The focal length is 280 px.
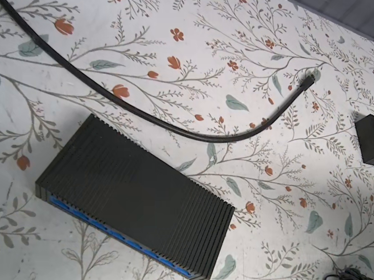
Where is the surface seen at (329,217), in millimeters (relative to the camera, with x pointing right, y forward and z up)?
(176, 321, -88)

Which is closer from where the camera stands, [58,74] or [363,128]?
[58,74]

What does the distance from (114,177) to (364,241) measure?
0.316m

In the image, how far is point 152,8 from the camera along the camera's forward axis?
1.164ft

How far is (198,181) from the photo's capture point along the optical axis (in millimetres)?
276

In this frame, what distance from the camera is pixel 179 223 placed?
0.728 ft

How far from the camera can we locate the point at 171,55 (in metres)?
0.334

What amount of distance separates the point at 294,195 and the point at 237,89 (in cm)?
13.9

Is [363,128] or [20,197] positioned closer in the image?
[20,197]

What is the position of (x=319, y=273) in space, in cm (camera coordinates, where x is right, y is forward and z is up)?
(14.7, 28.0, -13.7)

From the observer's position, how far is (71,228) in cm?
21.9

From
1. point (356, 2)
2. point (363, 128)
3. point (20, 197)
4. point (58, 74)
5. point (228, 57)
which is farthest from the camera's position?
point (356, 2)

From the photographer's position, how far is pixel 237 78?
0.362 metres

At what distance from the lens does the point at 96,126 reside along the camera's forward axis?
0.234 m

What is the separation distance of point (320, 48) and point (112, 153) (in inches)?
15.83

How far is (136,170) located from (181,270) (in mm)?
82

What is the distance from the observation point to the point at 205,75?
1.122 ft

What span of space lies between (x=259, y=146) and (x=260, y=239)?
4.12 inches

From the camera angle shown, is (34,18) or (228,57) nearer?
(34,18)

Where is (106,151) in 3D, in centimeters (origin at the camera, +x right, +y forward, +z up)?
(-6.0, 22.7, -1.0)

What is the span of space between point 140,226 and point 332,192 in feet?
0.849

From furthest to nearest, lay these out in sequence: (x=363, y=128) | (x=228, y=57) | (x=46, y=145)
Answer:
1. (x=363, y=128)
2. (x=228, y=57)
3. (x=46, y=145)

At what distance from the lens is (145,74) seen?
310mm
